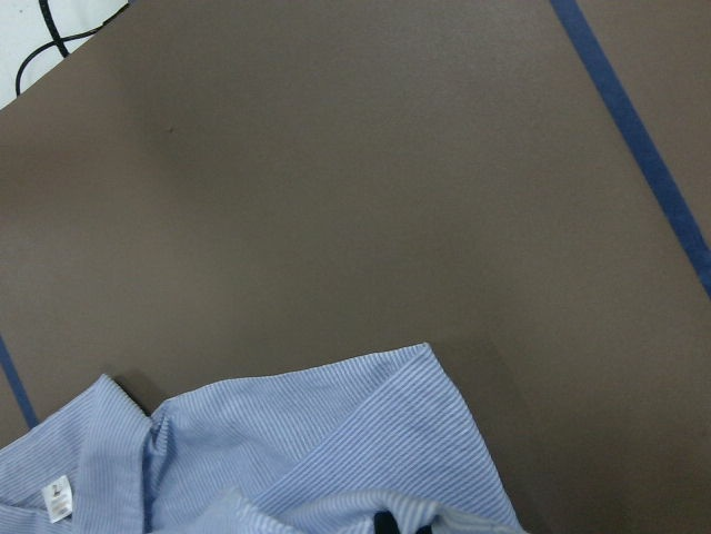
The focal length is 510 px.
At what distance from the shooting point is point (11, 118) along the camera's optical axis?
1.111 ft

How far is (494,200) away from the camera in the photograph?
257 millimetres

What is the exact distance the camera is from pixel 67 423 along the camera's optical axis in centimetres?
33.5

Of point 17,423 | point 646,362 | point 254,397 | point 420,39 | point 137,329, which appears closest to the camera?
point 646,362

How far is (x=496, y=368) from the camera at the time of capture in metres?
0.260

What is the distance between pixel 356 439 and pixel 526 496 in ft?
0.296

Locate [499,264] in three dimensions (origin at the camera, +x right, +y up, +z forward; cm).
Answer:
(7.1, 0.1, 25.8)

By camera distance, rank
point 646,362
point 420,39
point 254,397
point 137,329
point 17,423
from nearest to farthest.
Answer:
point 646,362
point 420,39
point 254,397
point 137,329
point 17,423

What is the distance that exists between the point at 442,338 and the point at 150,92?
0.225m

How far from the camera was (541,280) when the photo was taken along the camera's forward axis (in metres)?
0.253

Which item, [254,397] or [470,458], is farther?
[254,397]

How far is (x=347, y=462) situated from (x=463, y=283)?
11.6cm

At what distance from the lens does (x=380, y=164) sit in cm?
27.3

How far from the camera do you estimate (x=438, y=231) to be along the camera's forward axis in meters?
0.265

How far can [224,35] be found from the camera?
297 mm

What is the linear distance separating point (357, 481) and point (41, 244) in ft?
0.823

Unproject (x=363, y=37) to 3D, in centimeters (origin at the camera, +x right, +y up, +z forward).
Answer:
(0.4, 12.2, 27.4)

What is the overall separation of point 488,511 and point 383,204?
0.163 metres

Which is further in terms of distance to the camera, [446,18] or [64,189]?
[64,189]

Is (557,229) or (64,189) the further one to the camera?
(64,189)

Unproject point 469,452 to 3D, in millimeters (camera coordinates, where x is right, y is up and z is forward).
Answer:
(56, -93, 255)

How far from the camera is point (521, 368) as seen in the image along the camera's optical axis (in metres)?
0.257

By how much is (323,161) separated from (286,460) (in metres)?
0.169
